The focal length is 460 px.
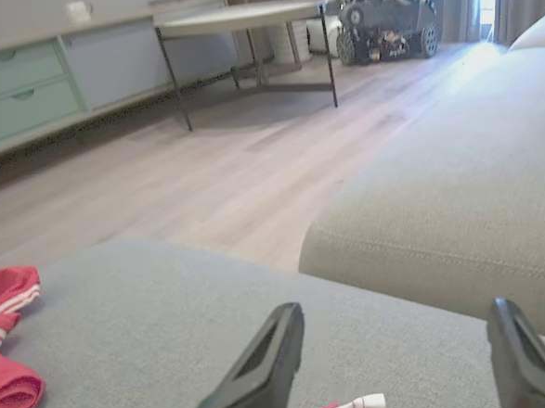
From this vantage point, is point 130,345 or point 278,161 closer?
point 130,345

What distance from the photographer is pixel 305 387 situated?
31.4 centimetres

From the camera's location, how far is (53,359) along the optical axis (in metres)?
0.422

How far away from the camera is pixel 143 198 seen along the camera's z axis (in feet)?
5.817

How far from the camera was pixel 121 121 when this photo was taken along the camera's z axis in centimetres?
285.7

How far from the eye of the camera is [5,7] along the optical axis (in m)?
2.435

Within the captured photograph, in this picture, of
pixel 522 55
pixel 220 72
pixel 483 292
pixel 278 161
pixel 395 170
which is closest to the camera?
pixel 483 292

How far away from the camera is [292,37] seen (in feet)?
10.942

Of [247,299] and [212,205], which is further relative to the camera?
[212,205]

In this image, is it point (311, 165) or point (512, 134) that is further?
point (311, 165)

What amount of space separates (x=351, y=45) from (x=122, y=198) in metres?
2.118

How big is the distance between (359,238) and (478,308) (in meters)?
0.176

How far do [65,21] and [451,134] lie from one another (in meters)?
2.377

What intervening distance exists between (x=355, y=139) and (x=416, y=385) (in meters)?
1.720

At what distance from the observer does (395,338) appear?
1.134ft

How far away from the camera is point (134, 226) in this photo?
1582mm

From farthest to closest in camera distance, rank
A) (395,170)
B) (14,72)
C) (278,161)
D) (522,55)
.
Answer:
(14,72), (278,161), (522,55), (395,170)

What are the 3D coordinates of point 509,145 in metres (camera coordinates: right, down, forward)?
(0.356, -0.096, 0.660)

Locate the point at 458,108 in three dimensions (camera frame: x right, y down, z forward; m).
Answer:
(0.352, -0.188, 0.863)

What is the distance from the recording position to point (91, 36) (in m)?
2.382

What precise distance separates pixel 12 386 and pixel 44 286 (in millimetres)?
199

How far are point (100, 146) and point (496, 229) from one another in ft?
7.424

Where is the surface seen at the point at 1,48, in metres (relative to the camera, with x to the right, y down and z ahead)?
(-0.993, -0.568, 2.091)
